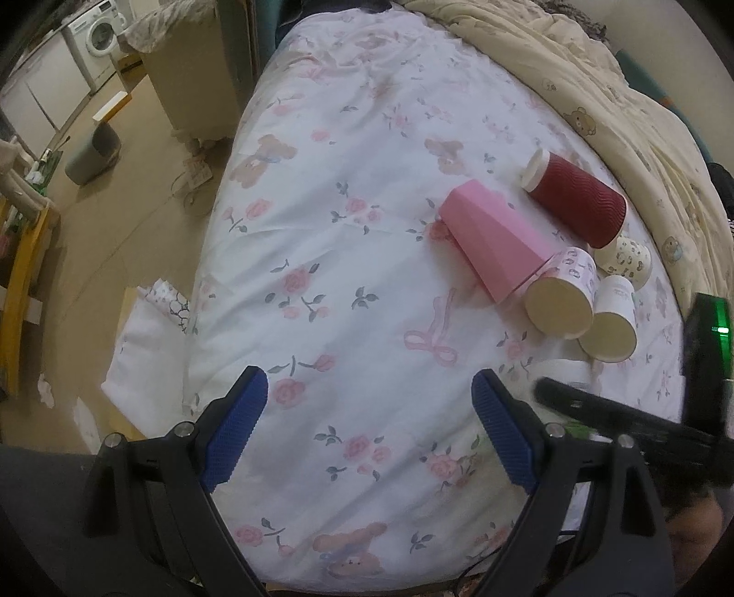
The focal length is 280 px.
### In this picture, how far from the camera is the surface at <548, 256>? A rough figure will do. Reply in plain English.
The surface at <548, 256> sits about 7 in away.

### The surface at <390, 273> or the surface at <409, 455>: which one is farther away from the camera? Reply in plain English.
Probably the surface at <390, 273>.

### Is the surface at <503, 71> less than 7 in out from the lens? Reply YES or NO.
NO

